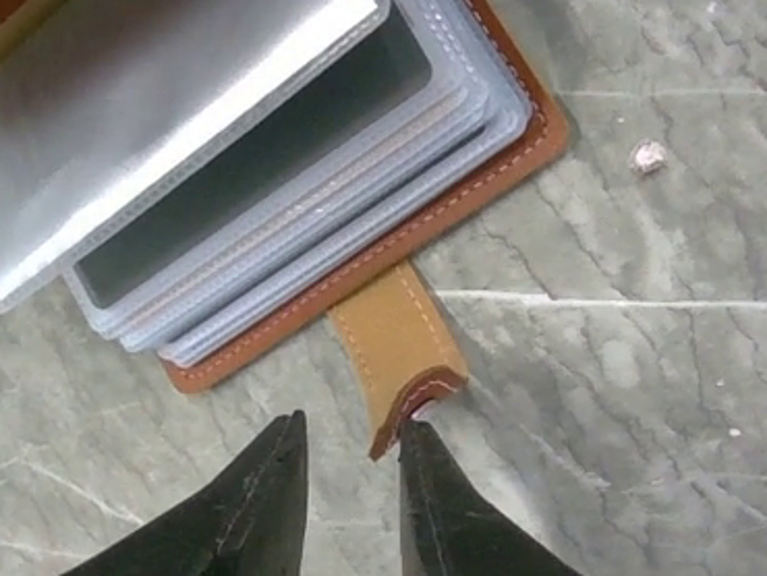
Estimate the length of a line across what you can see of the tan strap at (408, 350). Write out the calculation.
True span: about 2.2 cm
Edge pixels: (357, 375), (449, 331)
Span in the image = sqrt((449 - 357)^2 + (375 - 331)^2) = 102 px
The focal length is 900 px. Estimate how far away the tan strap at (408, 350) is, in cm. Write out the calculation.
Depth = focal length * true span / span in the image = 900 * 2.2 / 102 = 19.4 cm
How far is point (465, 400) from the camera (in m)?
0.191
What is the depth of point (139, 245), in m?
0.177
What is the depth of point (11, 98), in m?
0.167
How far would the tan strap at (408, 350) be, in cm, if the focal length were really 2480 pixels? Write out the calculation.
Depth = focal length * true span / span in the image = 2480 * 2.2 / 102 = 53.5 cm
